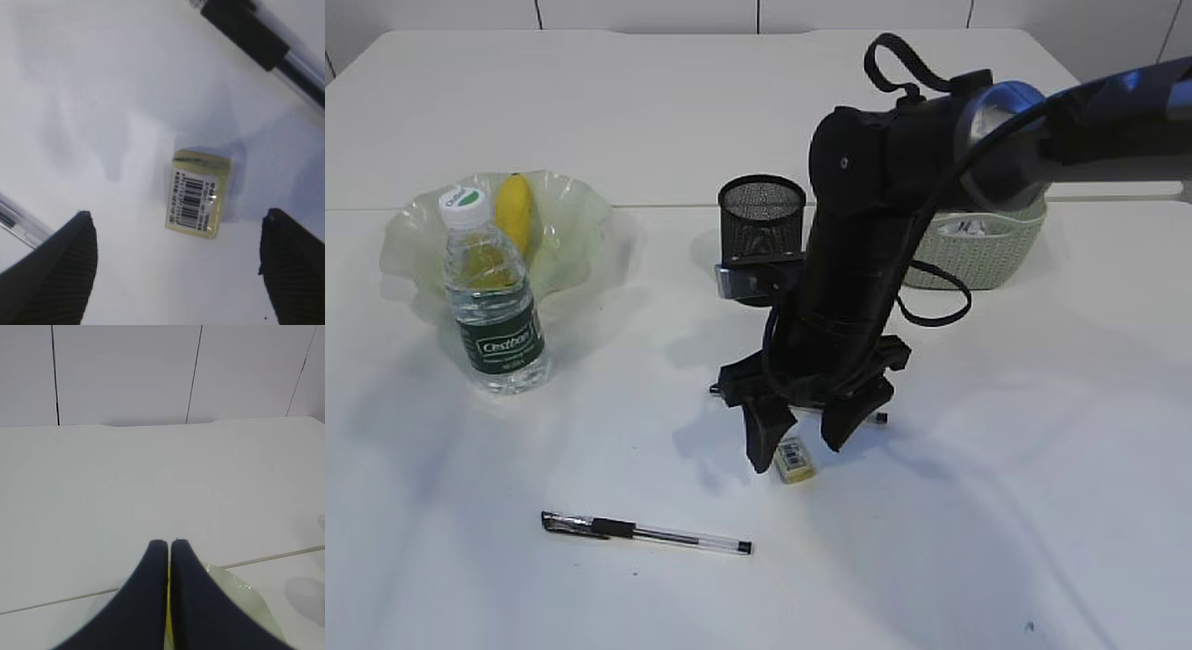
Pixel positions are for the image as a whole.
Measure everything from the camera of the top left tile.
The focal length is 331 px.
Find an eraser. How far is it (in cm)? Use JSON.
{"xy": [197, 194], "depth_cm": 12.9}
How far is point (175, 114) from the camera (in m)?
0.13
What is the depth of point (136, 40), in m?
0.12
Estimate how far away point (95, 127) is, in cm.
14.1
